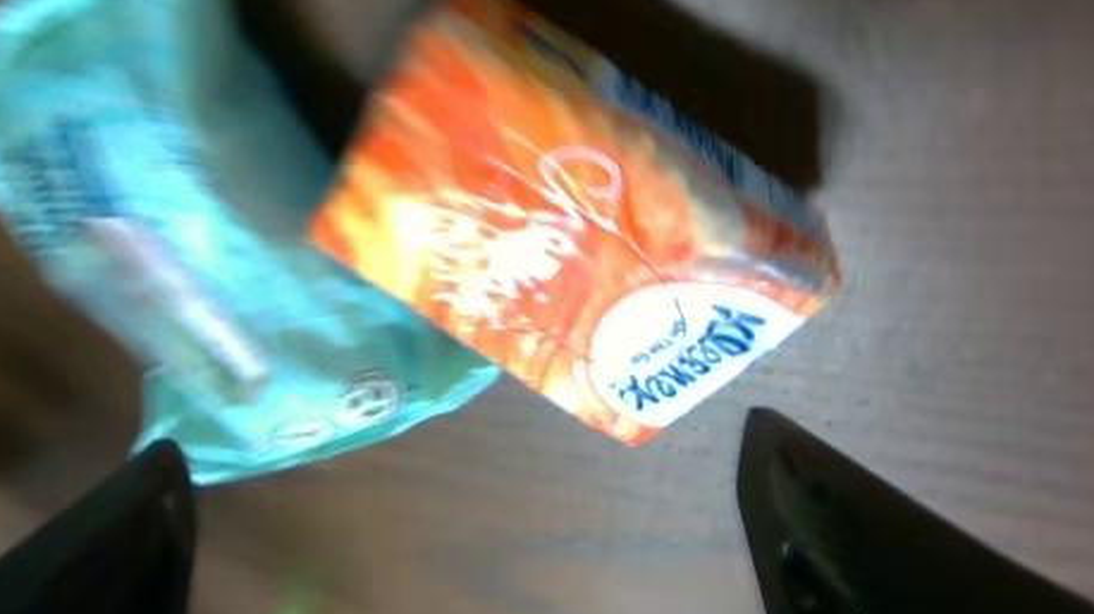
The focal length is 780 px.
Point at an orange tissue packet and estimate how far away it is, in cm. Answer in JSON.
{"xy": [541, 209], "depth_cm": 11.8}
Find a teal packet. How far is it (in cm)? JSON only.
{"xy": [111, 125], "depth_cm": 12.4}
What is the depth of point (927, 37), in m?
0.115
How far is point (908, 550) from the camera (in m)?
0.060
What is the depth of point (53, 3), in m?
0.127
